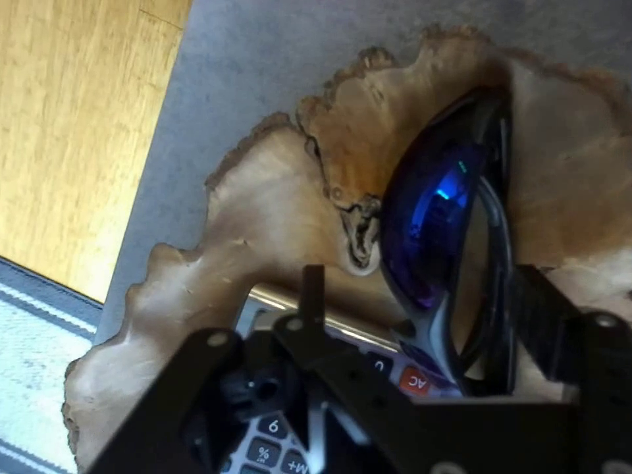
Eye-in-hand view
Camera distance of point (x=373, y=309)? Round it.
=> ~23 cm.
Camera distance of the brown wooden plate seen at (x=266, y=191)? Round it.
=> ~19 cm.
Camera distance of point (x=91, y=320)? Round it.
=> ~136 cm.
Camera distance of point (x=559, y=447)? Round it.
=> ~8 cm.
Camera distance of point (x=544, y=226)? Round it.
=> ~18 cm.
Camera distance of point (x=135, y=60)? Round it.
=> ~108 cm.
